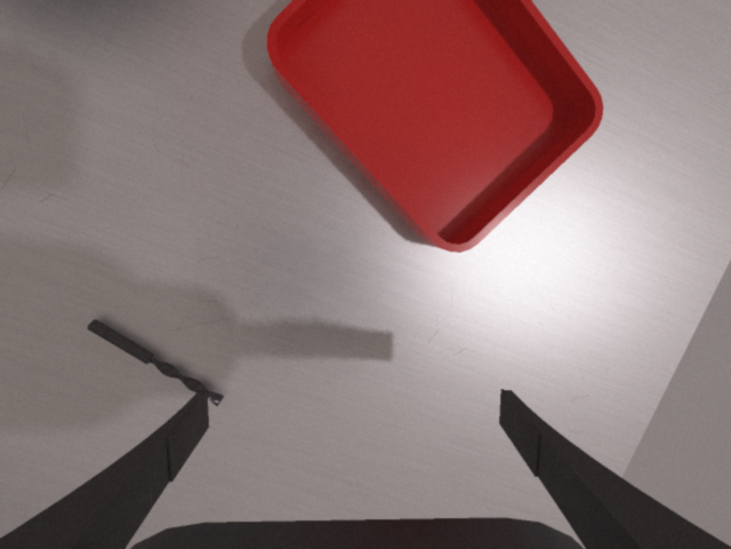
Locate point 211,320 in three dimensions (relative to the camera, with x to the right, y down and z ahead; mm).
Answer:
(-62, 19, 174)

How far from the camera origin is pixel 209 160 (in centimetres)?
16.5

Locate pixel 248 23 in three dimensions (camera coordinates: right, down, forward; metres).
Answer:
(-0.043, -0.093, 0.159)

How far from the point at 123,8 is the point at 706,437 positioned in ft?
4.812

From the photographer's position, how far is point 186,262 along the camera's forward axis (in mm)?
169

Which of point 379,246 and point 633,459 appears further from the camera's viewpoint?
point 633,459

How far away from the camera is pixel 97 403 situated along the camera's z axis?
6.86 inches

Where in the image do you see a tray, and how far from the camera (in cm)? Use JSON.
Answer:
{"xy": [439, 102], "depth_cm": 16.7}

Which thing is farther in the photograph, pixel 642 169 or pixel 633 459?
pixel 633 459

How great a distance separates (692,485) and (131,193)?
58.51 inches

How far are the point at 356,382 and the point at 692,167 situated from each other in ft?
0.563

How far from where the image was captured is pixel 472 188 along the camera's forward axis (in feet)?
0.569

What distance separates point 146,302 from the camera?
17.0 centimetres

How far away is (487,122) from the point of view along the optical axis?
170 millimetres

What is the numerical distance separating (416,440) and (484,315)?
0.064m

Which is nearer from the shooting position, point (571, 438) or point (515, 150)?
point (515, 150)

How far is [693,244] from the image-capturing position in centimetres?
19.0

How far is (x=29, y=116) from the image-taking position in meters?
0.156
